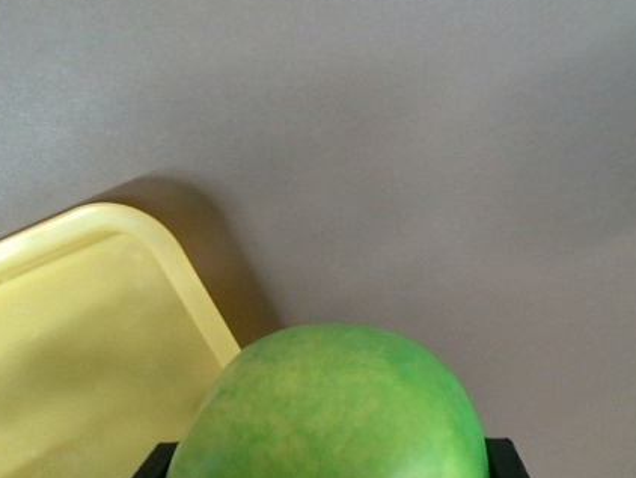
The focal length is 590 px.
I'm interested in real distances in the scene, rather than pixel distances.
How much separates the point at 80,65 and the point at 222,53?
0.225 ft

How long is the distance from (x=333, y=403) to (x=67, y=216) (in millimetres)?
211

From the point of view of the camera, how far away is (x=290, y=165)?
30.2 cm

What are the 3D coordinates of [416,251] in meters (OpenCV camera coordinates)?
(0.054, 0.007, 0.314)

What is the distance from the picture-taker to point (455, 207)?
0.996ft

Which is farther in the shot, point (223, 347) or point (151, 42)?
point (223, 347)

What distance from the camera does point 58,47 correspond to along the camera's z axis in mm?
289

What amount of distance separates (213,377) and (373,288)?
107 millimetres

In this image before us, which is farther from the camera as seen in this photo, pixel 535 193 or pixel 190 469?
pixel 535 193

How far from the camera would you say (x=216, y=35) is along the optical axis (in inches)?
11.06

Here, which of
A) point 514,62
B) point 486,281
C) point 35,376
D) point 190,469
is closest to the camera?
point 190,469

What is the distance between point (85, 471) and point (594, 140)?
1.185 feet

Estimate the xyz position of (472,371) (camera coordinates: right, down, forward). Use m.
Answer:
(0.092, 0.079, 0.340)

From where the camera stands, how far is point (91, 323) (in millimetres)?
337

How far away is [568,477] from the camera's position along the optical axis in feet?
1.20

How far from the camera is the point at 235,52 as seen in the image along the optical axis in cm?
28.3

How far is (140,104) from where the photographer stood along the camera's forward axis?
0.30 m

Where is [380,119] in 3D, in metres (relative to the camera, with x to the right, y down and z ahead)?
(0.032, -0.059, 0.290)

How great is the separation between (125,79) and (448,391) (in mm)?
229

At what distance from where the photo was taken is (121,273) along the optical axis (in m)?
0.32

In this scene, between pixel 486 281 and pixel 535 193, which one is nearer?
pixel 535 193

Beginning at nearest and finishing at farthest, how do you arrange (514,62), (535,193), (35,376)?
(514,62) → (535,193) → (35,376)

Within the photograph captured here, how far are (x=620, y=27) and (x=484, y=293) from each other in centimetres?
15.1
